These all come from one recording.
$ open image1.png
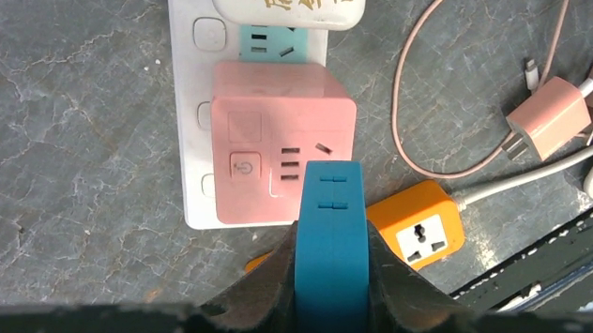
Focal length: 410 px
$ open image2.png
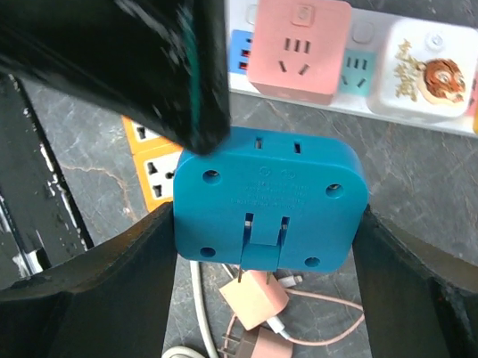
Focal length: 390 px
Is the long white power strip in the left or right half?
right
